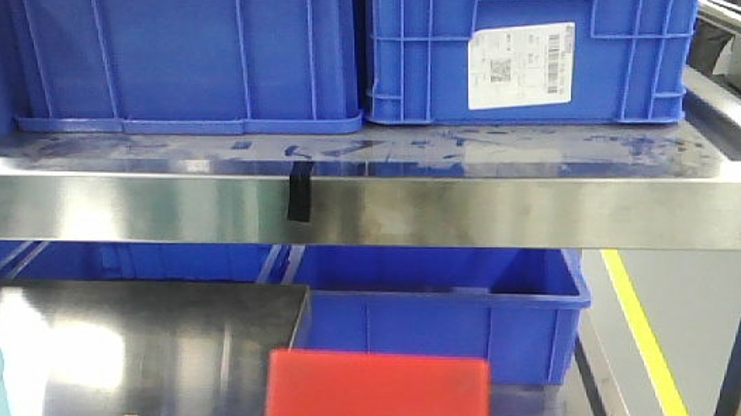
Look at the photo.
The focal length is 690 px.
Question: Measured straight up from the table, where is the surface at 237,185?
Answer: approximately 9.5 centimetres

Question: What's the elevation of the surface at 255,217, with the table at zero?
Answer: approximately 6.9 centimetres

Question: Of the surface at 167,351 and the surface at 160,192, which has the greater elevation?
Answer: the surface at 160,192

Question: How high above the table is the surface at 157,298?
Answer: approximately 0.0 centimetres

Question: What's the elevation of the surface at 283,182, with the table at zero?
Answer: approximately 9.8 centimetres

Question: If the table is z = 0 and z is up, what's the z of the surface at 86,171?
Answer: approximately 10.4 centimetres

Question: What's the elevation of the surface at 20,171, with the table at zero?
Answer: approximately 10.4 centimetres

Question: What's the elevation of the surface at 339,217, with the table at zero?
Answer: approximately 7.0 centimetres

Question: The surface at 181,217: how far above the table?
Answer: approximately 6.8 centimetres

